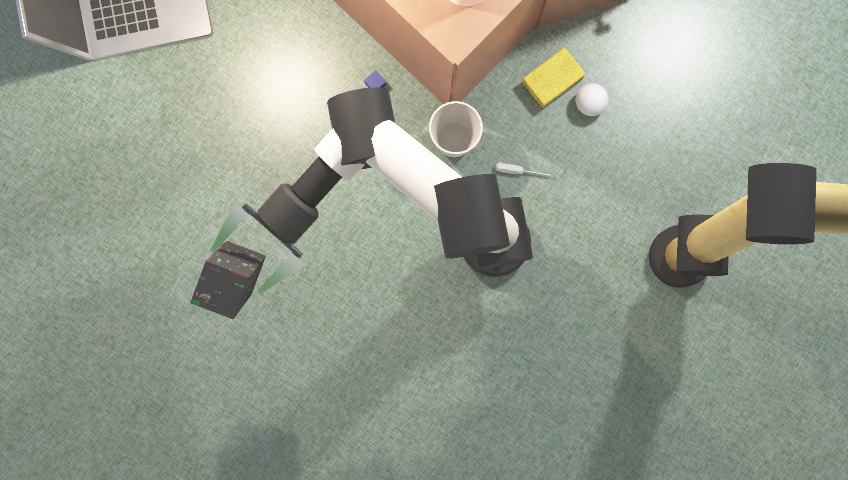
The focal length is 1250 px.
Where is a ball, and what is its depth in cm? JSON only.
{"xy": [592, 99], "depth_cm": 215.5}
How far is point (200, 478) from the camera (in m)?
2.14
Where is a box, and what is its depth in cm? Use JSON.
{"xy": [228, 279], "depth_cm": 178.2}
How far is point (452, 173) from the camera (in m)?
1.75
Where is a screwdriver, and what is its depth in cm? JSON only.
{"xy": [514, 169], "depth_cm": 218.2}
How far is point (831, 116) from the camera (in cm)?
220.9
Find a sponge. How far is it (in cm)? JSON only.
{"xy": [553, 78], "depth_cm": 218.0}
